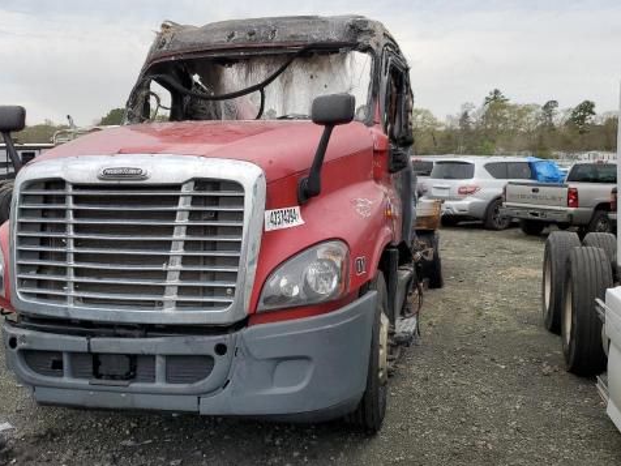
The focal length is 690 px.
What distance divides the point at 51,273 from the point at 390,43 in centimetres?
313

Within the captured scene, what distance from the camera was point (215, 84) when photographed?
5.14 meters

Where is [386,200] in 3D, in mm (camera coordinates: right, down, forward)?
(492, -211, 4456)

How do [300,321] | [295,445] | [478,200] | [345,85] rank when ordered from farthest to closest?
[478,200] → [345,85] → [295,445] → [300,321]

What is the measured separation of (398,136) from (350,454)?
2601 mm

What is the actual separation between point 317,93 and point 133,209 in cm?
199

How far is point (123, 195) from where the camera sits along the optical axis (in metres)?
3.32

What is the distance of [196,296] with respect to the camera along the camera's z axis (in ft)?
10.7

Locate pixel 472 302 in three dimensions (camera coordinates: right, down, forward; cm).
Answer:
(191, 81, 812)

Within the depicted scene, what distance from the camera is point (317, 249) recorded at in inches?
132

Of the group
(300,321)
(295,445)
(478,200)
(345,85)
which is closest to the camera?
(300,321)

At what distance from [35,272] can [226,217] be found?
1.11 m

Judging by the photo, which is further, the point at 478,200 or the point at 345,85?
the point at 478,200

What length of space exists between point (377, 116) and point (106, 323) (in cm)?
242

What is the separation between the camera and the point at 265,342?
3.23m

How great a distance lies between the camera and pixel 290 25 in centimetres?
499

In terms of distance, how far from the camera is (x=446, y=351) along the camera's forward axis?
6007mm

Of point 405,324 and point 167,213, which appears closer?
point 167,213

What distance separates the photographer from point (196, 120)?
5.01 metres

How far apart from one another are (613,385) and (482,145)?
48080mm

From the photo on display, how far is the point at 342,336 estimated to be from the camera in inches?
133

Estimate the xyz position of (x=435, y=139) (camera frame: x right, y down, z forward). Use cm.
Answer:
(954, -720, 5300)

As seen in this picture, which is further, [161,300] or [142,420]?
[142,420]
